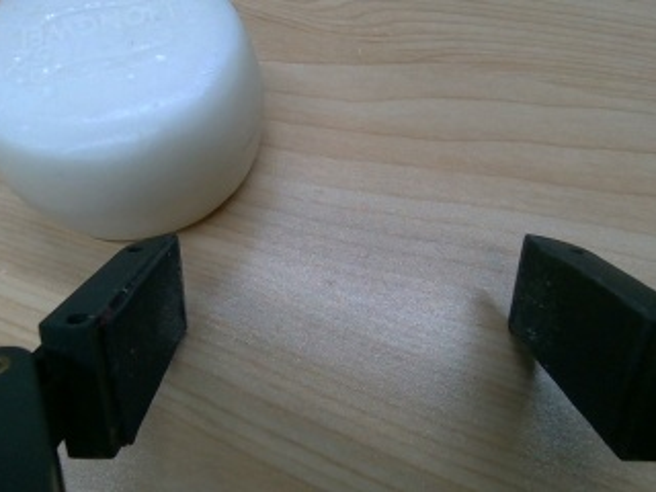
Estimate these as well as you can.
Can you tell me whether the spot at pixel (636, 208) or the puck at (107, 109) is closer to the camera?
That would be the puck at (107, 109).
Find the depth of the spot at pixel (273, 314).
About 10.4 cm.
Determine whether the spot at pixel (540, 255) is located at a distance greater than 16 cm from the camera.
nope
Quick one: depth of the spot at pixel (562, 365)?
Roughly 7.8 cm from the viewpoint.
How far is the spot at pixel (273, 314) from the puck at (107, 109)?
It comes to 5.5 cm.
